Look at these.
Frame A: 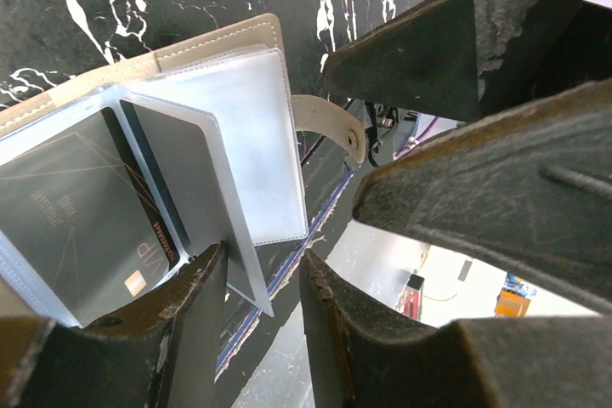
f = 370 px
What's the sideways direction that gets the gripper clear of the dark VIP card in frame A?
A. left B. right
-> B
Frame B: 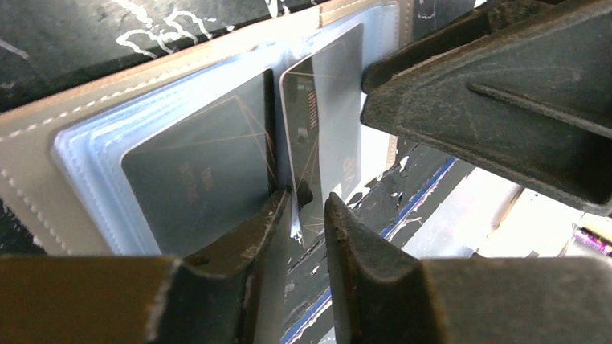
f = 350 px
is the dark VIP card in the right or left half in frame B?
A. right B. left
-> B
